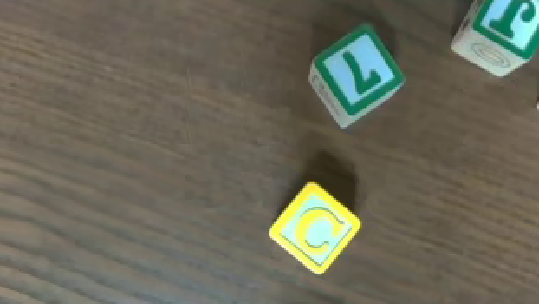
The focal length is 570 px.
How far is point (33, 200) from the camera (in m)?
0.267
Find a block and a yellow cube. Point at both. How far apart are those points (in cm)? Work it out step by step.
Block: at (510, 16), depth ≈ 24.4 cm
Yellow cube: at (314, 231), depth ≈ 24.2 cm
Offset in the image plane ≈ 12.7 cm
Depth offset = 24.4 - 24.2 = 0.2 cm
Total distance = sqrt(offset in the image plane^2 + depth offset^2) = sqrt(12.7^2 + 0.2^2) = 12.7 cm
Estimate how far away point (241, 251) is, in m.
0.271
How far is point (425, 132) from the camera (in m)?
0.274
